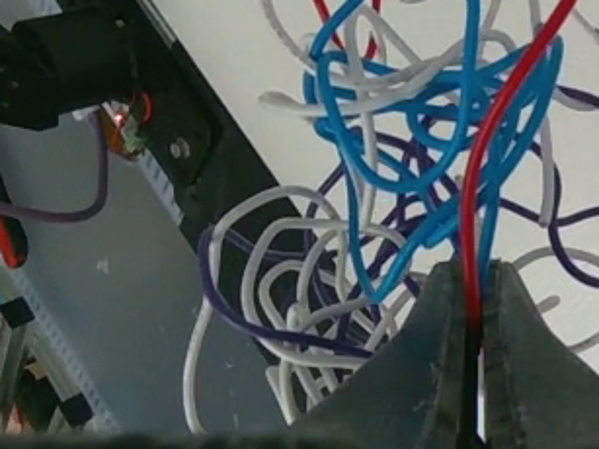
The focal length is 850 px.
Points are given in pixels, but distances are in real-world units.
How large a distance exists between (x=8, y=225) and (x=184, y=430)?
0.27m

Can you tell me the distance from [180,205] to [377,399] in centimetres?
54.3

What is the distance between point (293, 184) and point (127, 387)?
1.333 feet

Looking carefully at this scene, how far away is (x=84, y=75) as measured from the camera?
22.32 inches

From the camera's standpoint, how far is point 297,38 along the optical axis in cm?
45.4

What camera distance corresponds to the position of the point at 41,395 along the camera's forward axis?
103.8 centimetres

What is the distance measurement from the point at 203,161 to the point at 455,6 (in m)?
0.25

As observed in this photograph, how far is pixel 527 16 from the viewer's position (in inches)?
12.98

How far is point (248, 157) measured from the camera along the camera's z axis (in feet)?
1.75

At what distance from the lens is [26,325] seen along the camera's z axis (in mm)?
985

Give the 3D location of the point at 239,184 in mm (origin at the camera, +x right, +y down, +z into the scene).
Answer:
(-35, -26, 554)

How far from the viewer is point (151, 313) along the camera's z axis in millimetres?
734

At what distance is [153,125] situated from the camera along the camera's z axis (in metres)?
0.60

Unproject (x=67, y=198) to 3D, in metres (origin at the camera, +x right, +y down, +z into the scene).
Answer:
(-0.191, -0.024, 0.779)

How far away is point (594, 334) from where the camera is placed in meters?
0.36

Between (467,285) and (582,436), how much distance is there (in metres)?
0.05

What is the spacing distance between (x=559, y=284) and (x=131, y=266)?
17.26 inches

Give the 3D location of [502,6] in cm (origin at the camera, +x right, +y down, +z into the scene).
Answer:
(8.4, -9.1, 33.9)
